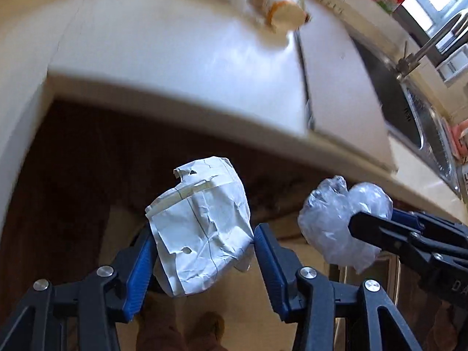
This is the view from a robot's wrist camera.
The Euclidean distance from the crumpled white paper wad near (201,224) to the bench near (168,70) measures 14.7 cm.
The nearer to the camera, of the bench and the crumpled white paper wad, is the crumpled white paper wad.
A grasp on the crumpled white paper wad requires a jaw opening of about 5.0 cm.
